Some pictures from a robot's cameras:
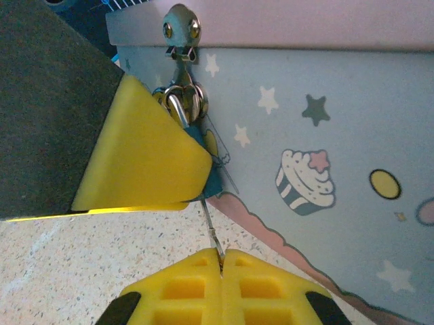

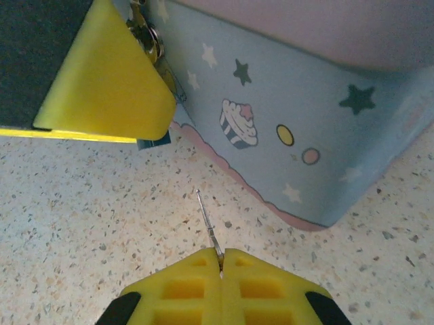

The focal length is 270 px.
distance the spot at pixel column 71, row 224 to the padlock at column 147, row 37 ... 120 millimeters.
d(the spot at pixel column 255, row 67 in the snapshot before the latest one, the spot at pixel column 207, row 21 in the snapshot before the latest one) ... 21 millimeters.
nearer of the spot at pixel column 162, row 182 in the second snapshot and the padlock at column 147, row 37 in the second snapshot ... The padlock at column 147, row 37 in the second snapshot.
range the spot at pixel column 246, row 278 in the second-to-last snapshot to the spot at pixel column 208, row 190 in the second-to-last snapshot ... 32 millimeters.
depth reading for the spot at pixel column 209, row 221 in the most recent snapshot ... 137 millimeters.
